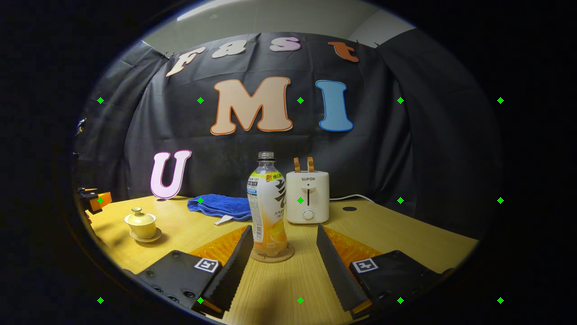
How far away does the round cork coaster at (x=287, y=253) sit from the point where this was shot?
24.6cm.
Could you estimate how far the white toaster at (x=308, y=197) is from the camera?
39.2cm.
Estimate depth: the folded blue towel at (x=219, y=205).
48.6cm.
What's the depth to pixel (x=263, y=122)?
63.5cm.
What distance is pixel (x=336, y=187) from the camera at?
64.6cm.
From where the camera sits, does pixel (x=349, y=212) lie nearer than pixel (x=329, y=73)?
Yes.
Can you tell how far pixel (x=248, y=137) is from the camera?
64.1cm.
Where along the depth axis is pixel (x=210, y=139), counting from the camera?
63.7cm.
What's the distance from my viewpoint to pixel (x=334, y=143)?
63.6cm.
